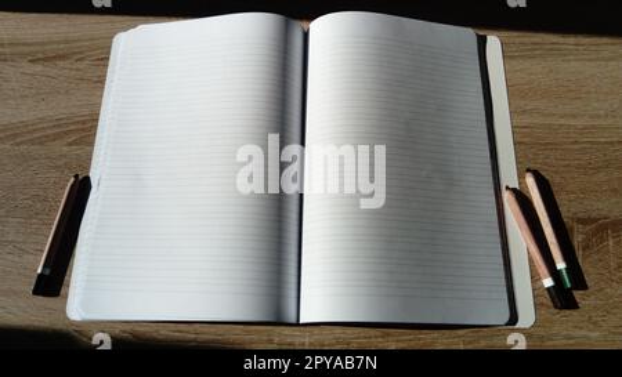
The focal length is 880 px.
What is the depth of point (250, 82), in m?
0.607
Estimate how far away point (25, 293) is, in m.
0.580
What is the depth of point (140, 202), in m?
0.591
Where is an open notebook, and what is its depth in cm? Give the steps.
Position in the image: (279, 236)
Edges: (93, 178), (516, 178)
Apparent span = 516 - 93 = 423 px
Real span ≈ 28.5 cm
Depth = focal length * real span / apparent span = 880 * 28.5 / 423 = 59.3 cm
